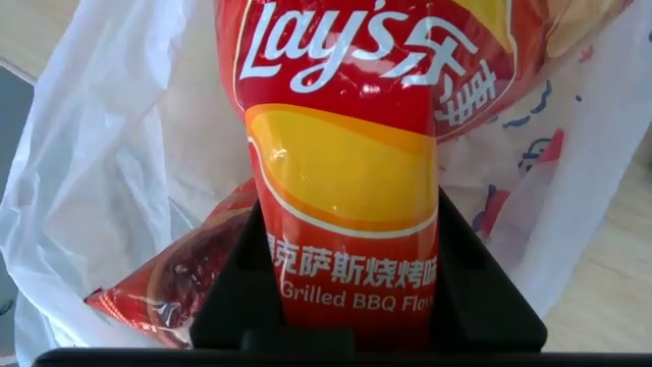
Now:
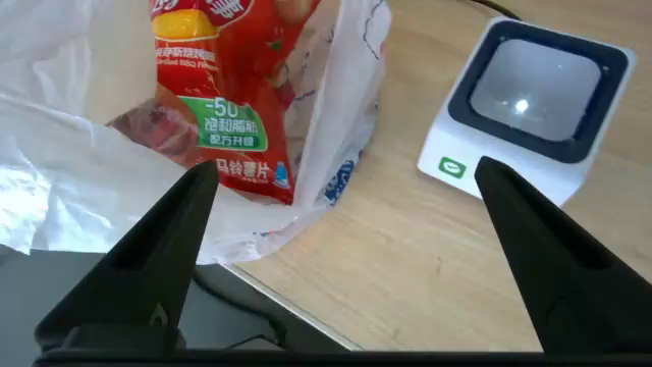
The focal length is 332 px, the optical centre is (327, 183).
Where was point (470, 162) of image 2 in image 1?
out of view
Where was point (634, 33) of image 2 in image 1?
out of view
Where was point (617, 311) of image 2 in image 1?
on the gripper
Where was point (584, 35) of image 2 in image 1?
out of view
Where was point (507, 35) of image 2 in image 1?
out of view
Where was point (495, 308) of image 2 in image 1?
out of view
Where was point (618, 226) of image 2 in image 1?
out of view
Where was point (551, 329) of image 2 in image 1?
on the gripper
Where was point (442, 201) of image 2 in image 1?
out of view
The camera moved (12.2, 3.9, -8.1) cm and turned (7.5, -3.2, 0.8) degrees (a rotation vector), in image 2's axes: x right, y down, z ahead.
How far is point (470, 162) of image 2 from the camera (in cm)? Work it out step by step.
In image 1: out of view, so can't triangulate
Depth by eye ≈ 22.0 cm
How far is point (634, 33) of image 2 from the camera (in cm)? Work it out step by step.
In image 1: out of view, so can't triangulate
Depth by eye ≈ 30.3 cm
